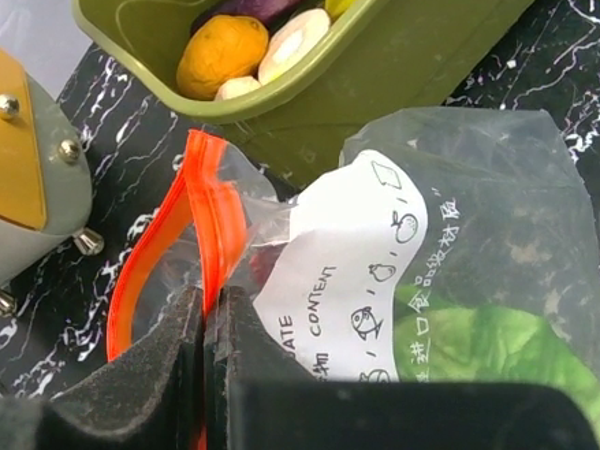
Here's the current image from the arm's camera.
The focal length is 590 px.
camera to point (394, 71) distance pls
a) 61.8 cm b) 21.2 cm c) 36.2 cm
c
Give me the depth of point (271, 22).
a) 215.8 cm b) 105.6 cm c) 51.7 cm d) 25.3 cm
c
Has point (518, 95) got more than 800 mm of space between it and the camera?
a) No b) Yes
a
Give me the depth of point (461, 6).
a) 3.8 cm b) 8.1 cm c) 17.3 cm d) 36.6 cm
d
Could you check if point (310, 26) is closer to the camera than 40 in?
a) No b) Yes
b
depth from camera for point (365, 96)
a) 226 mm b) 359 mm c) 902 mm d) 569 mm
b
